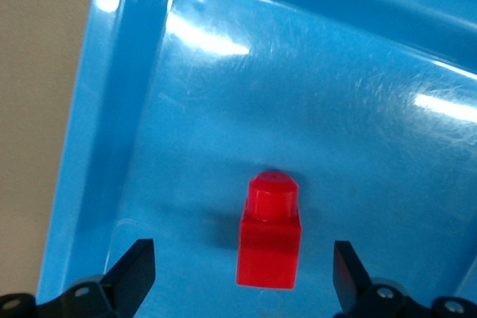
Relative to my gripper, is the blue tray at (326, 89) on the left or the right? Right, I think.
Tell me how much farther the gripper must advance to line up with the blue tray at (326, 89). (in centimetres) Estimated 1.2 centimetres.
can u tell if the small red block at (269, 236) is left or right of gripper The small red block at (269, 236)? right.
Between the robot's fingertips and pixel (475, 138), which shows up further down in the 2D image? In the 2D image, the robot's fingertips appear further down.
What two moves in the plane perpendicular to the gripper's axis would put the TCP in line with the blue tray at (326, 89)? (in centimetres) Shift 4.4 centimetres to the right and 8.9 centimetres up.
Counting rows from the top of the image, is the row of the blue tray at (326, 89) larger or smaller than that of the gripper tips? The row number is smaller for the blue tray at (326, 89).
